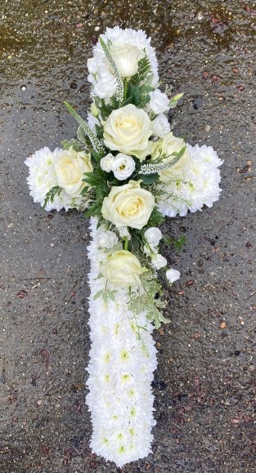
Range to the white rose at (x=128, y=131)? ~1.24 metres
How wide must the gripper open to fit around the white rose at (x=128, y=131)? ~0.10 metres
